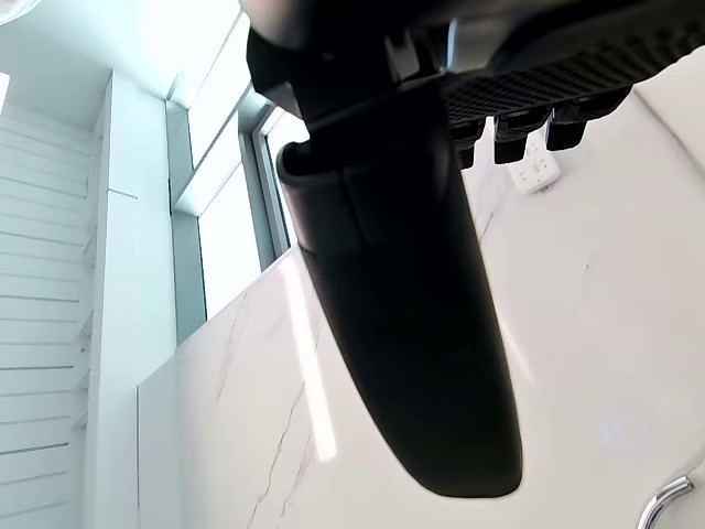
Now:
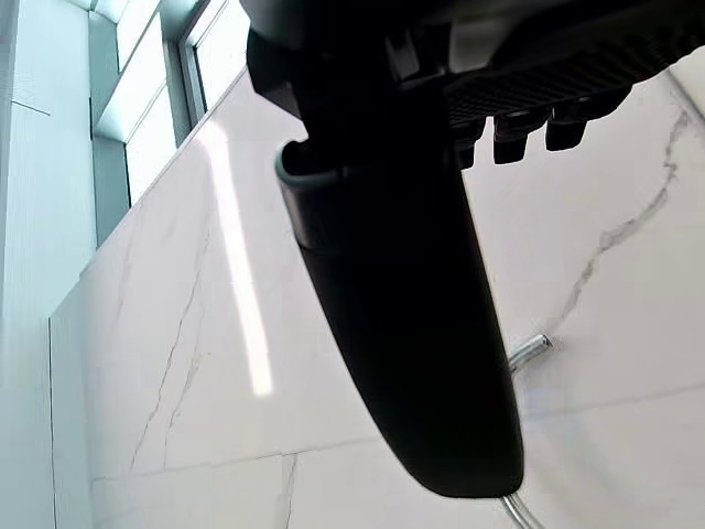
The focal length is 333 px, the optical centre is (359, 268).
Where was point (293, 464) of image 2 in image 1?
out of view
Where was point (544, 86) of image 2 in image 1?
on the gripper
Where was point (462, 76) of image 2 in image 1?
on the gripper
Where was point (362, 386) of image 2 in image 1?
on the gripper
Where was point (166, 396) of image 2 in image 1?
[275, 481]
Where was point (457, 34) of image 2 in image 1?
on the gripper
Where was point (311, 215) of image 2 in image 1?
on the gripper
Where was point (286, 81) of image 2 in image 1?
on the gripper
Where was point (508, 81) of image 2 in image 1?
on the gripper
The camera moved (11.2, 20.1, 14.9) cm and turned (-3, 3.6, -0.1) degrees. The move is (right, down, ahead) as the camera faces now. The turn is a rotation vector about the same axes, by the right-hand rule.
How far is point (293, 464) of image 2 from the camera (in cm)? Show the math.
Match in image 1: out of view, so can't triangulate
Estimated depth ~ 40.2 cm
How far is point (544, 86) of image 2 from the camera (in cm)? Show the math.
Match in image 1: it moves with the camera, so can't triangulate
Estimated depth ~ 5.7 cm
